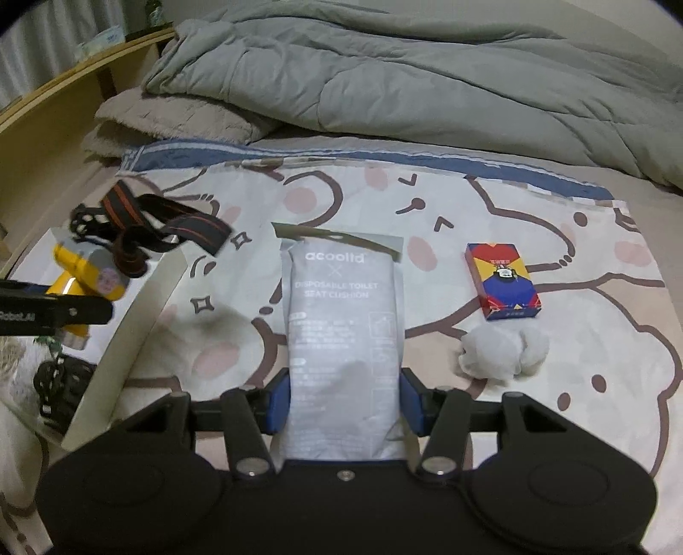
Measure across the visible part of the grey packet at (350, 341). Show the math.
True size ≈ 5.2 cm
Opposite edges: (287, 343), (403, 341)
Size in the image = √((403 − 287)² + (343 − 341)²) = 116 px
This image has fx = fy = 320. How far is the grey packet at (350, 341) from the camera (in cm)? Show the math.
Distance = focal length × true size / size in the image = 320 × 5.2 / 116 = 14.3 cm
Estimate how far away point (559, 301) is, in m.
0.28
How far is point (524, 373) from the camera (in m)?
0.24
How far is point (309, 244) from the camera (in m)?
0.16
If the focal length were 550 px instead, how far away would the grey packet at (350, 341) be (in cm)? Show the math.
Distance = focal length × true size / size in the image = 550 × 5.2 / 116 = 24.7 cm
